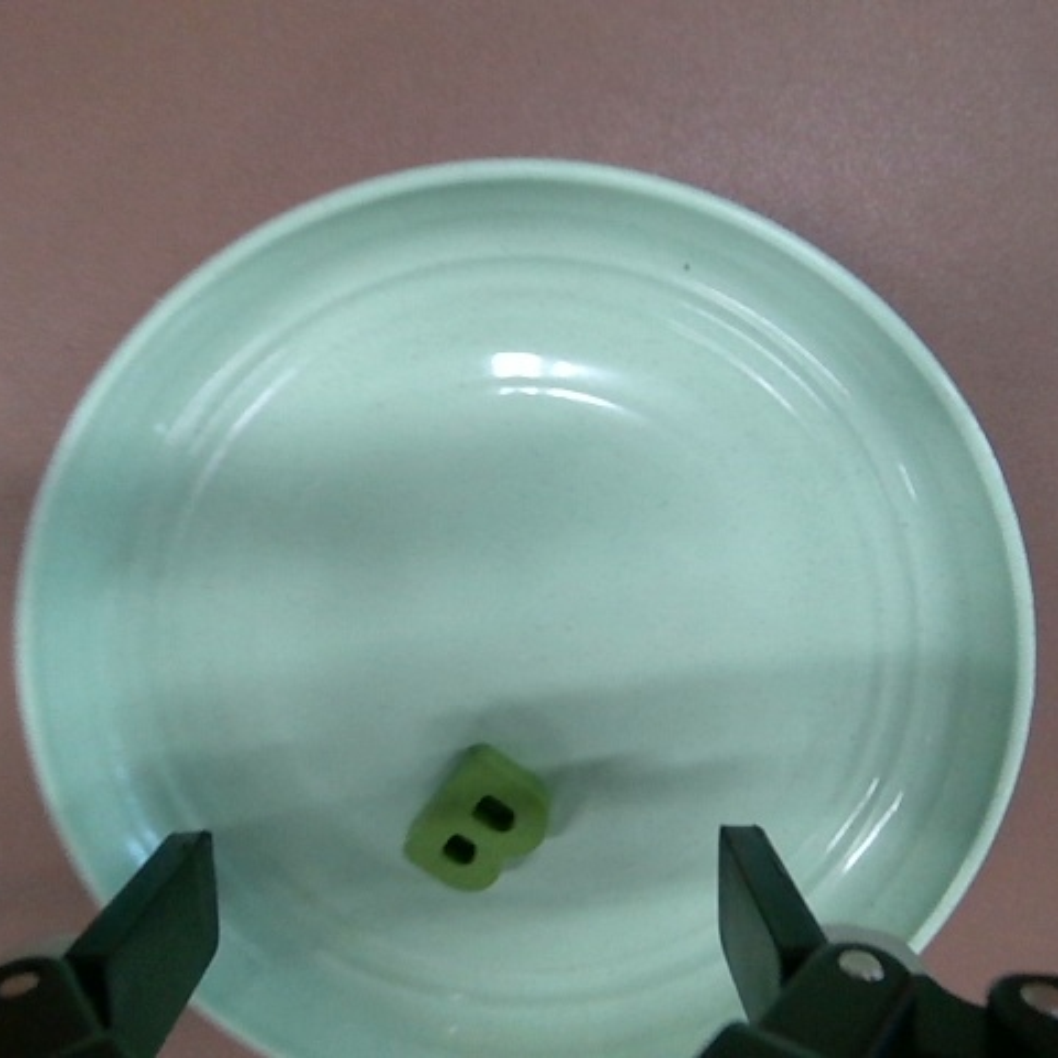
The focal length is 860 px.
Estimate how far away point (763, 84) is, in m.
0.166
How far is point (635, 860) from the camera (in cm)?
19.6
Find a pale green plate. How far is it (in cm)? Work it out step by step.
Location: (541, 461)
Edges: (20, 609), (1030, 609)
Size in pixels = 1030 − 20 = 1010 px
Physical size ≈ 19.2 cm
Depth = focal length × physical size ÷ size in pixels = 860 × 19.2 ÷ 1010 = 16.3 cm
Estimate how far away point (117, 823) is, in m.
0.178
